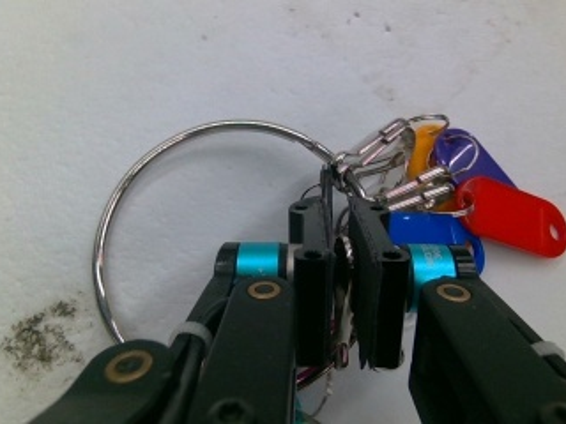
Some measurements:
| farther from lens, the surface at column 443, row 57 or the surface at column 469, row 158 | The surface at column 443, row 57 |
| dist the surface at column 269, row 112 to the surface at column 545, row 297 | 0.118 meters |
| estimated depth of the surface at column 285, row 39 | 0.153 meters |
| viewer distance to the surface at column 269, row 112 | 0.143 meters |
